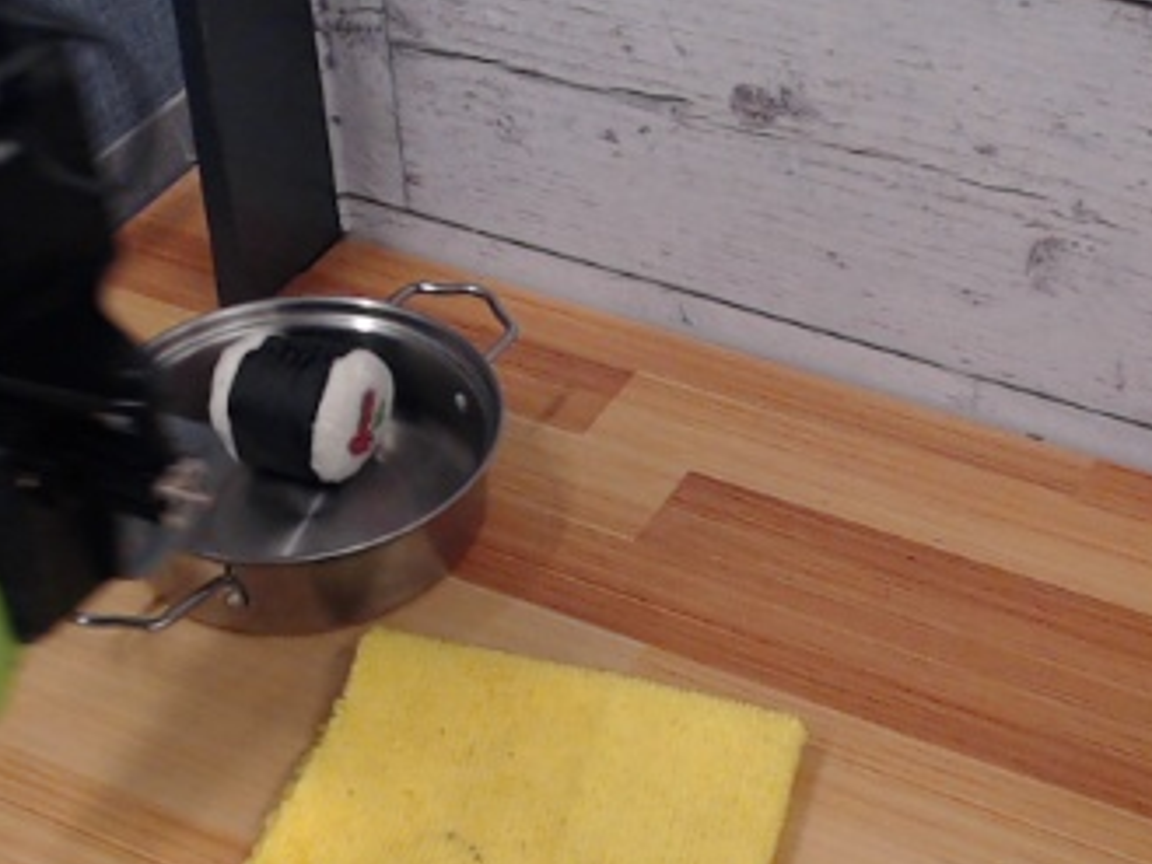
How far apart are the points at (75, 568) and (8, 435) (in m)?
0.042
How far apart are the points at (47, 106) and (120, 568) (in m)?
0.094
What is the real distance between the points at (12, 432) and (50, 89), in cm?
6.1
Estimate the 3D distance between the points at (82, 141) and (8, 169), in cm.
1.8
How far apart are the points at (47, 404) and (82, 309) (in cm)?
1.9
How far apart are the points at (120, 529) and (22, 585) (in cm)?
2.4
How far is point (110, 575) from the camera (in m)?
0.430
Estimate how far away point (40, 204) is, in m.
0.383
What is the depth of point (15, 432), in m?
0.387
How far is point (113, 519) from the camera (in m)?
0.419
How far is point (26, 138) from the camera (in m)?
0.375
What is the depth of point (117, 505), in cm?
39.0
